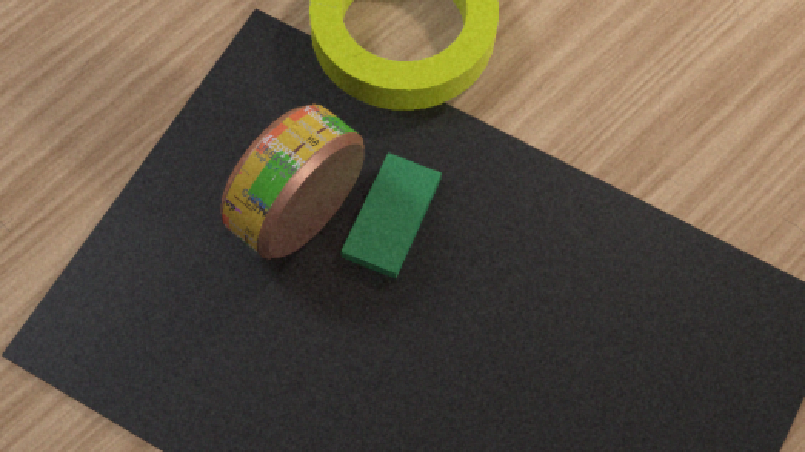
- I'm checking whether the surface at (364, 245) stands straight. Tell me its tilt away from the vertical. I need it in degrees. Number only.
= 90
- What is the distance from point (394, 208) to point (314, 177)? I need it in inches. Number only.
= 3
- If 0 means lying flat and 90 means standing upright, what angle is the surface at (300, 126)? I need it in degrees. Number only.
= 18
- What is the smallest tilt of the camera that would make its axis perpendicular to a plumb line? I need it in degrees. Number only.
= 66
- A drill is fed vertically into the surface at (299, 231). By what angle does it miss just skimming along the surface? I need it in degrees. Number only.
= 0
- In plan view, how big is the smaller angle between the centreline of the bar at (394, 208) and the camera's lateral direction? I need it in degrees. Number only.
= 67
